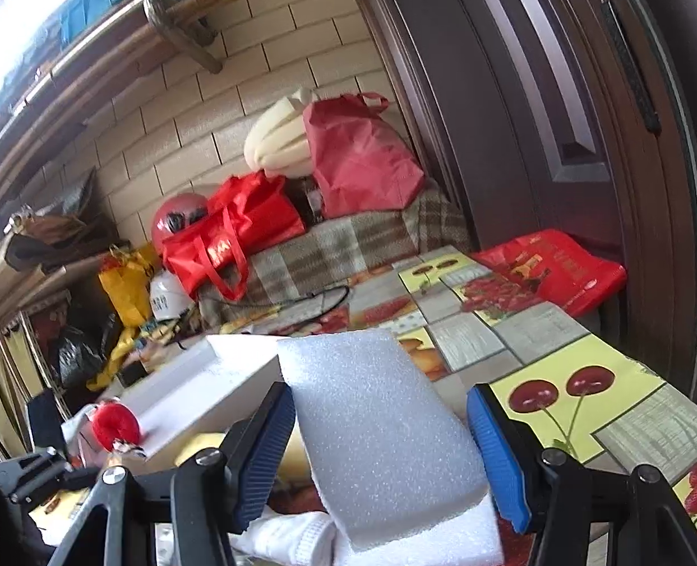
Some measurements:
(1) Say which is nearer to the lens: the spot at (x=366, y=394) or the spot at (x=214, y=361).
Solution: The spot at (x=366, y=394).
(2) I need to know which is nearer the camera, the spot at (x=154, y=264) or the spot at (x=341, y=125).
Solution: The spot at (x=341, y=125).
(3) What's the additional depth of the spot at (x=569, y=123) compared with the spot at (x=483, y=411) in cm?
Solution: 40.8 centimetres.
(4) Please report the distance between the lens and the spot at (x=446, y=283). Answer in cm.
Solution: 51.4 centimetres.
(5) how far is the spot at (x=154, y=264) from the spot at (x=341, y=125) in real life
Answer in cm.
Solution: 78.9 centimetres.
